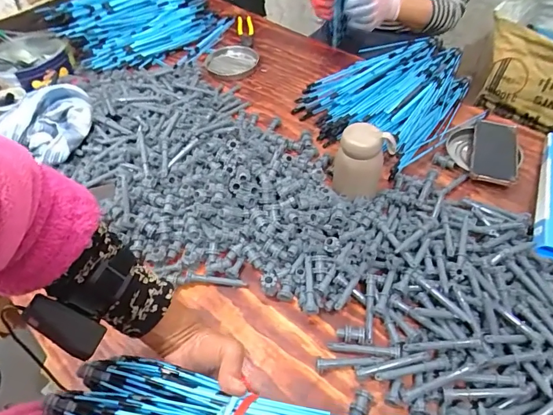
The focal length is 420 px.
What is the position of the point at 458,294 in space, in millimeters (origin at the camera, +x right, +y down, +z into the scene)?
(260, 124, 593)

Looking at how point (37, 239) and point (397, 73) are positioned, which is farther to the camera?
point (397, 73)

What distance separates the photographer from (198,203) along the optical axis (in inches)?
27.84

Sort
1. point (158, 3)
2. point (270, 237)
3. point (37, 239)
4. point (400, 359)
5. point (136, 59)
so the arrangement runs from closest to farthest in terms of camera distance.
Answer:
1. point (37, 239)
2. point (400, 359)
3. point (270, 237)
4. point (136, 59)
5. point (158, 3)

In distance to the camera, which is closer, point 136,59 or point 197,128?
point 197,128

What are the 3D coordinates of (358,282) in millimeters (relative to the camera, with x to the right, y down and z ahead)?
(123, 113, 624)

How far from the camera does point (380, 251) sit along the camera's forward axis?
64.1 centimetres

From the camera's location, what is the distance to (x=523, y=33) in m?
1.237

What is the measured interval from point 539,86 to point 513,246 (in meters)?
0.842

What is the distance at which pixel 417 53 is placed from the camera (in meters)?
0.940

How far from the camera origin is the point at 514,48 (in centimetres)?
125.1

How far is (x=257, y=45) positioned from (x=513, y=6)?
2.813 ft

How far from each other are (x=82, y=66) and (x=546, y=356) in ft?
3.869

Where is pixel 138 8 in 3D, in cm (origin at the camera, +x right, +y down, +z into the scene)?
(-40.8, -58.6, 122.6)

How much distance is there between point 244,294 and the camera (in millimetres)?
648

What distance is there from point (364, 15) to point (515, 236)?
26.06 inches

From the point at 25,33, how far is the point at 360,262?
112.8 cm

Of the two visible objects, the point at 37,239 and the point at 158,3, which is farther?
the point at 158,3

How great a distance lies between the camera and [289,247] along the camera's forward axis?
2.158 feet

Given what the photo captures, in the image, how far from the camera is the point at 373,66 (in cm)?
91.5

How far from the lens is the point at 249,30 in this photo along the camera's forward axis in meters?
1.260

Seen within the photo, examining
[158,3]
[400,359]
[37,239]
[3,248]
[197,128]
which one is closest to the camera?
[3,248]

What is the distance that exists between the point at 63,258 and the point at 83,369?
12.0 centimetres
